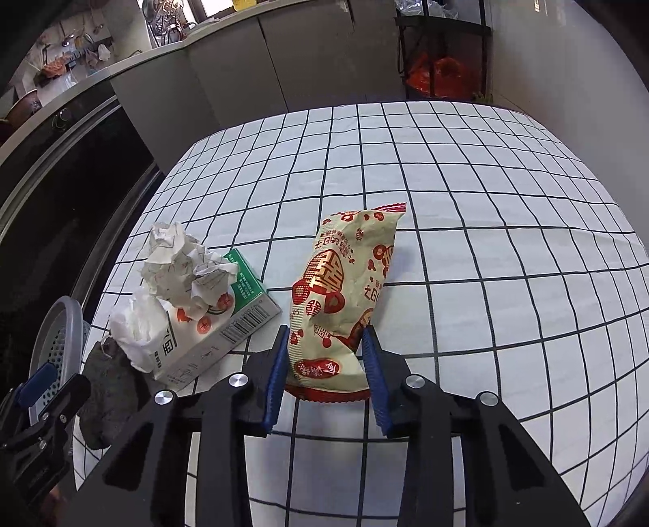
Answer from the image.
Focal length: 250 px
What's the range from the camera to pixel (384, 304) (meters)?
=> 0.150 meters
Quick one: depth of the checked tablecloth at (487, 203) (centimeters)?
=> 17.8 centimeters
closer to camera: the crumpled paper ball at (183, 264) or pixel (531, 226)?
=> the crumpled paper ball at (183, 264)
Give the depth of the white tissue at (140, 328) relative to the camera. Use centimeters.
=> 9.4 centimeters
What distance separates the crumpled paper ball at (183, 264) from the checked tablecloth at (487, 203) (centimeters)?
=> 23.3 centimeters
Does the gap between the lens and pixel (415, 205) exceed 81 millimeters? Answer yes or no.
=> yes
